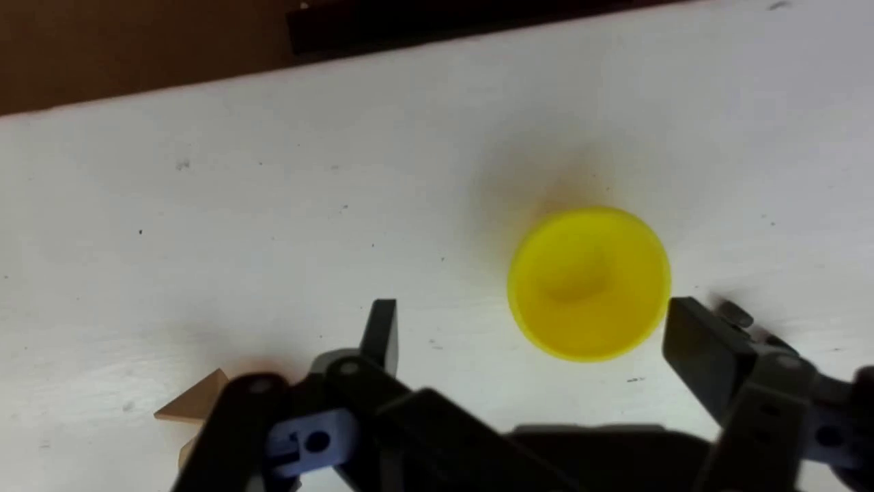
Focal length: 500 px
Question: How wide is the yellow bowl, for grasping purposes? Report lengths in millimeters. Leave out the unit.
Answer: 58

